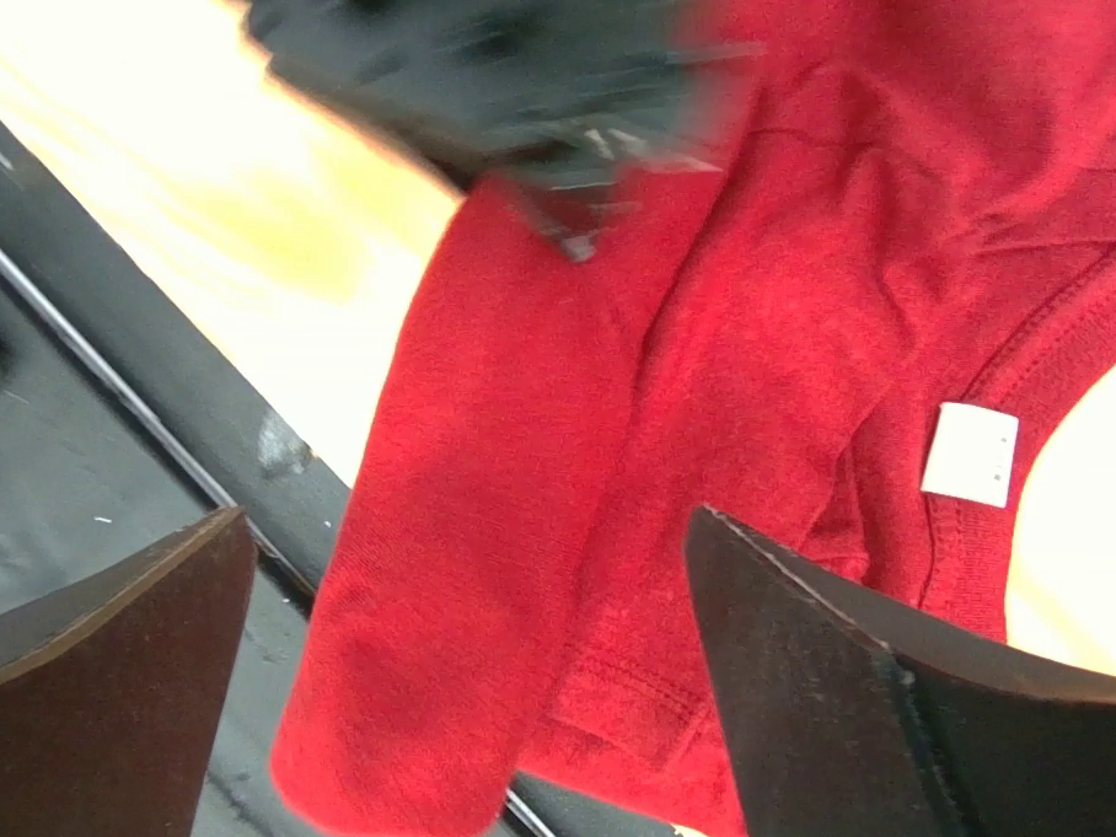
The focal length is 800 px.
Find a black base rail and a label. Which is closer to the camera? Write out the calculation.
Black base rail: pixel (124, 391), depth ≈ 25.8 cm
Label: pixel (972, 456), depth ≈ 21.8 cm
Compare the depths: 21.8 < 25.8
Closer to the camera: label
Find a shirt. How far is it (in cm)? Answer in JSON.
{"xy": [506, 554], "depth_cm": 19.2}
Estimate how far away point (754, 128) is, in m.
0.216
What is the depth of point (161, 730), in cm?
10.7
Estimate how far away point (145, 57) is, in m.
0.241
